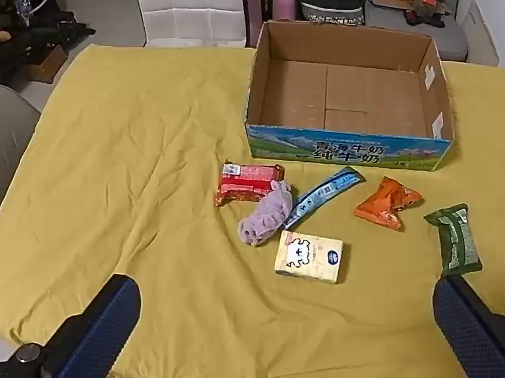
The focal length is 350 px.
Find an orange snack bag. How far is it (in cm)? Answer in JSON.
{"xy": [391, 197], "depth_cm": 55.0}
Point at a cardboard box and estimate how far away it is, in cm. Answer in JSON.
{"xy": [333, 93], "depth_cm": 66.4}
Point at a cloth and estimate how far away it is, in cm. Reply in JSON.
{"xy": [114, 182], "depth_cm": 57.6}
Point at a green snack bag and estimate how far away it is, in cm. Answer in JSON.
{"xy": [455, 239], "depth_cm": 51.3}
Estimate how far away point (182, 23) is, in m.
1.12
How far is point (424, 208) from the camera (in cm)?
56.2
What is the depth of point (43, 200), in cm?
55.1
